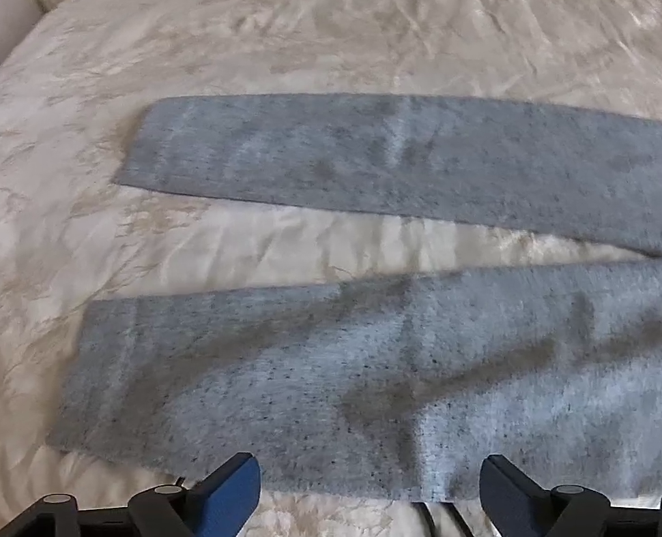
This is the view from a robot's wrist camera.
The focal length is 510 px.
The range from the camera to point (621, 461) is 26 cm.
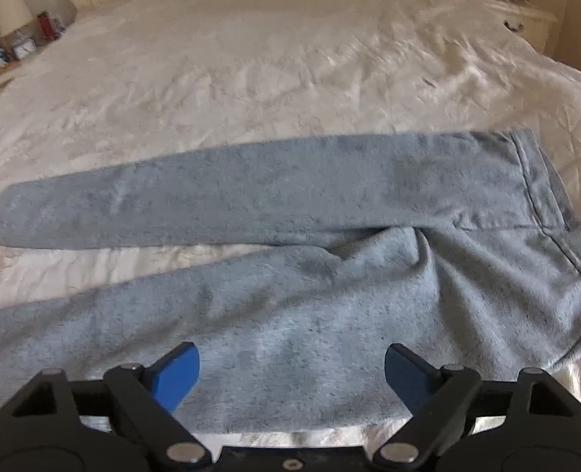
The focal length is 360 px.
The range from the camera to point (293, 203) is 40 cm.
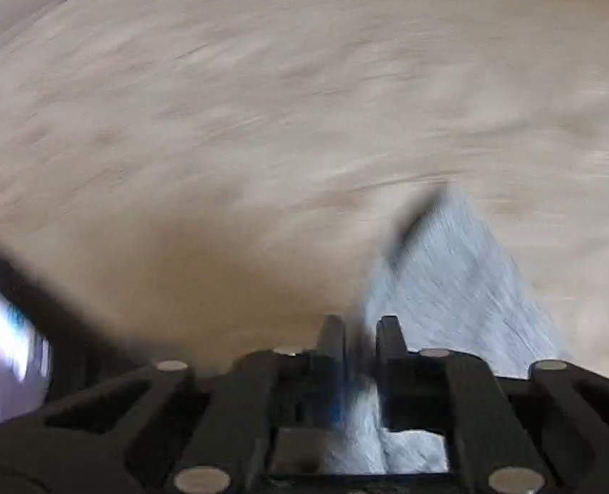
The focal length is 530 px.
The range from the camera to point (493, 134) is 51 cm.
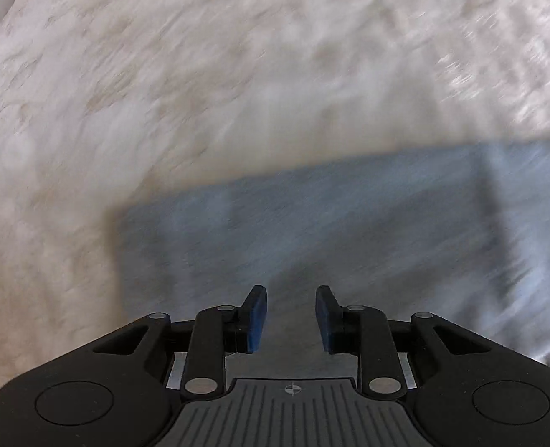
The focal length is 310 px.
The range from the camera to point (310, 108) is 23 cm.
